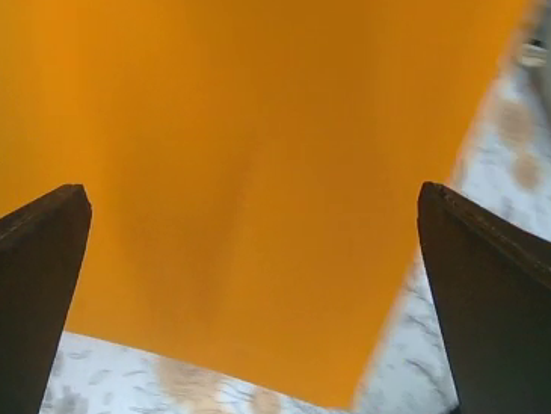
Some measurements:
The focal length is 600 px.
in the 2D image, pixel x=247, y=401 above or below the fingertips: Below.
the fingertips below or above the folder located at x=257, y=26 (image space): Below.
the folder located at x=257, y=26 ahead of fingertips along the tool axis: 7 cm.
